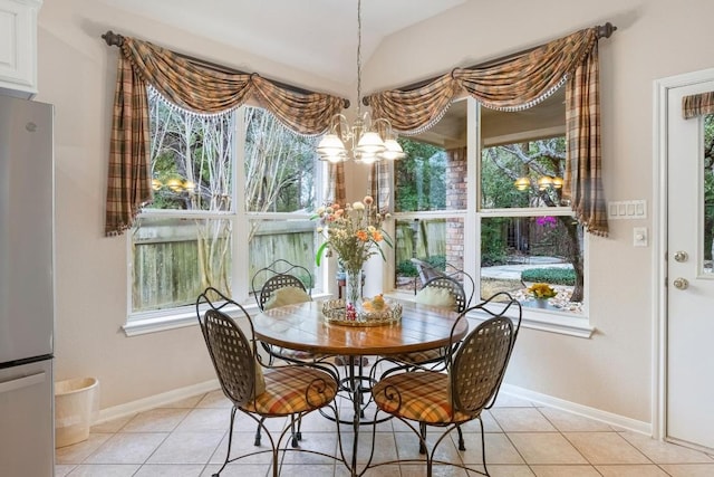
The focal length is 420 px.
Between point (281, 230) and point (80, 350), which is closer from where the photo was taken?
point (80, 350)

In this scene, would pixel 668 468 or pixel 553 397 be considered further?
pixel 553 397

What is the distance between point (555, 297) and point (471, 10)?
2.38 m

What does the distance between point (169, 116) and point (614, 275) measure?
3.39 m

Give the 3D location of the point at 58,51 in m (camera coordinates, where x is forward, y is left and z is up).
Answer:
(2.59, 1.86, 1.16)

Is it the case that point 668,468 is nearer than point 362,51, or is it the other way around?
point 668,468

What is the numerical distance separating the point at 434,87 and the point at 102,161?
2.61 metres

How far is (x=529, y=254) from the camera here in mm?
3262

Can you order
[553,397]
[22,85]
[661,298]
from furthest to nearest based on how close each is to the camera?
[553,397] > [661,298] > [22,85]

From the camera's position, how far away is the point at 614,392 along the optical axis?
273cm

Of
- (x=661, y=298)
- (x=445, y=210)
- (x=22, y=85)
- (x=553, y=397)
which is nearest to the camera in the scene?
(x=22, y=85)

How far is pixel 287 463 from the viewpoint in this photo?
2293 mm

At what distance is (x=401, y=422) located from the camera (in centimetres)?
277

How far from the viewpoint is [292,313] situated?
8.64 feet

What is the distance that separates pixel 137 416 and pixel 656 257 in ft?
11.6

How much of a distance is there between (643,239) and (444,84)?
1.89 metres

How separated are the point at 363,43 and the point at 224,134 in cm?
162

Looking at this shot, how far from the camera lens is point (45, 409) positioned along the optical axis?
1.87m

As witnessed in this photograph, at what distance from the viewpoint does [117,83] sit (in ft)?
9.07

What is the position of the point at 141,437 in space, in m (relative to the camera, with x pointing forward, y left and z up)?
(2.56, 1.33, -1.22)

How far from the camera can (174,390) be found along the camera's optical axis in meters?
3.12

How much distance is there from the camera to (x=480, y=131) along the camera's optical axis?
11.5 feet

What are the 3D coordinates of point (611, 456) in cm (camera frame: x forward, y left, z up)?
(236, -145, -123)
